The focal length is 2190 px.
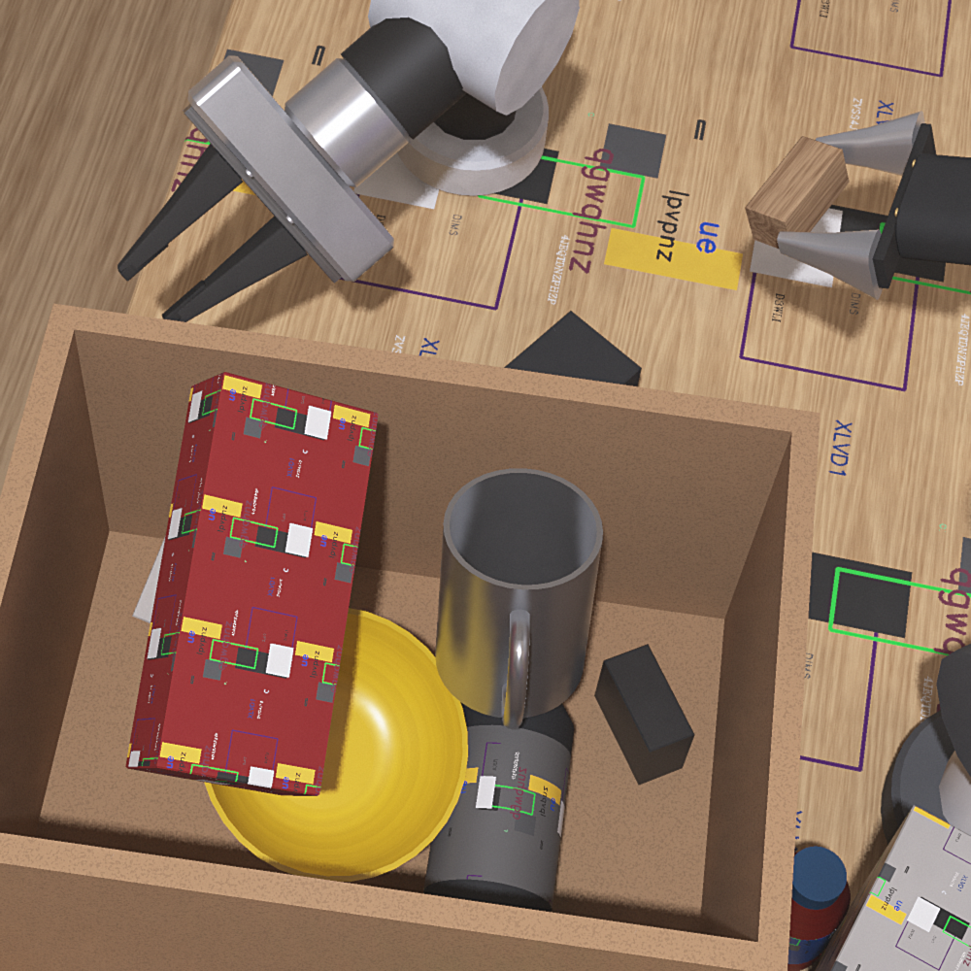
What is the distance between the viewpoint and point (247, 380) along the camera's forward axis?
3.450ft

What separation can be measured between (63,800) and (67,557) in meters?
0.141

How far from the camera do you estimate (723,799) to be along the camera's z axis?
1190mm

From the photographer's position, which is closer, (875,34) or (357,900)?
(357,900)

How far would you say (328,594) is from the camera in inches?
41.69

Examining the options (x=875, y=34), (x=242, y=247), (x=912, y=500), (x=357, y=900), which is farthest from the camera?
(x=875, y=34)

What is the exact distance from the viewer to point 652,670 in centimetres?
123.7

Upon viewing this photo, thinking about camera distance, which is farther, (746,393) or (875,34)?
(875,34)

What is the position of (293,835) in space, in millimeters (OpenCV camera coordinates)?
(-100, 183, 1146)

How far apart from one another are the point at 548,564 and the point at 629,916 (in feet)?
0.691

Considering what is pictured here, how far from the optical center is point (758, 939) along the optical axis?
38.96 inches

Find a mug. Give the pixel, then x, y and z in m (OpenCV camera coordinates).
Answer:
(514, 619), at (0.014, 0.065, 1.068)

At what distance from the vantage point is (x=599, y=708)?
127.9 centimetres

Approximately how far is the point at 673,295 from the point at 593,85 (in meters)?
0.180

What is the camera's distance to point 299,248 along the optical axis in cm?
119.8

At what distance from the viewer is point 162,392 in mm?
1170

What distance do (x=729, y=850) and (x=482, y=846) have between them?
0.128 metres

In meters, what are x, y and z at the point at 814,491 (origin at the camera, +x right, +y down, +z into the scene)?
(0.166, 0.003, 1.108)

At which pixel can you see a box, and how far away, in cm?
(644,714), 122.4 cm
